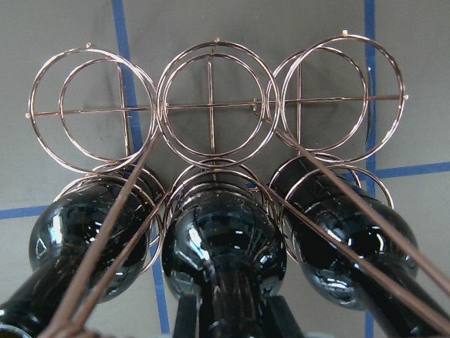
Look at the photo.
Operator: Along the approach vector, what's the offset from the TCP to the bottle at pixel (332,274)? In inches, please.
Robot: 1.5 inches along the approach axis.
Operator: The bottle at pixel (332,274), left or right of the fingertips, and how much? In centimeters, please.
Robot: Looks like 5.9 centimeters to the right.
